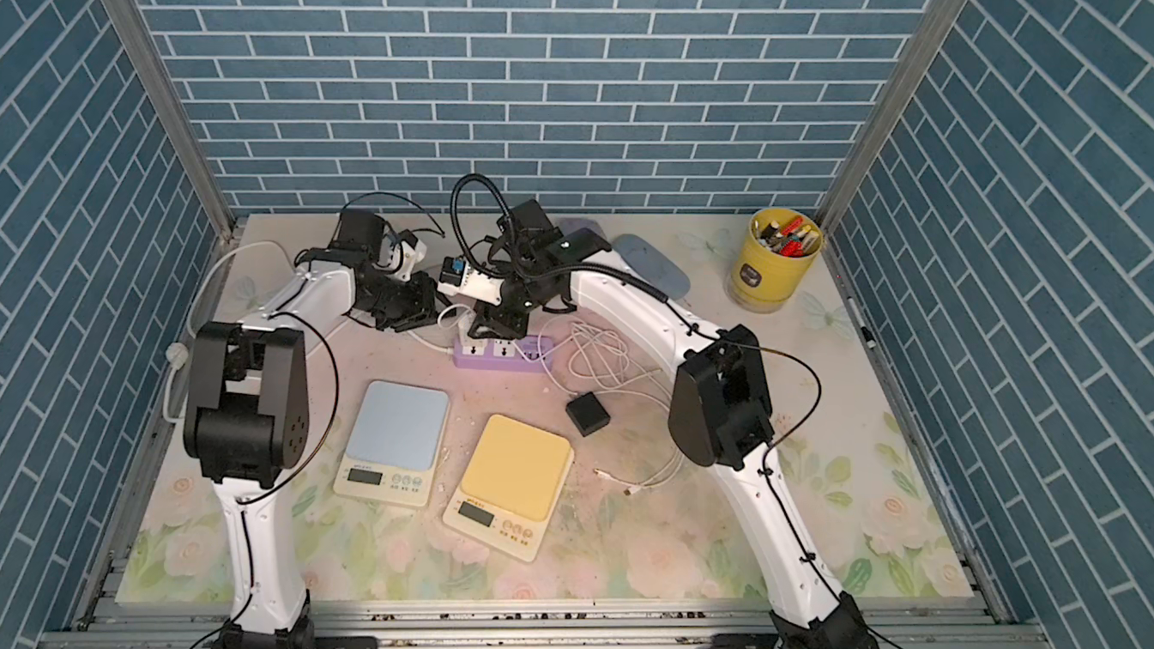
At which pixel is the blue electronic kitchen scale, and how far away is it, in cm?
(394, 443), 90.8 cm
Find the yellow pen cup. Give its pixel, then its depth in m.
(777, 253), 0.990 m
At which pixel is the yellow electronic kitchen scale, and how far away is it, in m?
(504, 500), 0.862 m
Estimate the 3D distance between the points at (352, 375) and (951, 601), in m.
0.893
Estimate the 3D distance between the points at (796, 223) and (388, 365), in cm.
71.0
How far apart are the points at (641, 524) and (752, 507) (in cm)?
25.6
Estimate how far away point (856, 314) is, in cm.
115.8
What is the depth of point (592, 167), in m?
1.177
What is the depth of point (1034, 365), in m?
0.790
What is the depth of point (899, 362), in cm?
106.6
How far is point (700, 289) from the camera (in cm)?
110.8
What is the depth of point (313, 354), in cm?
103.4
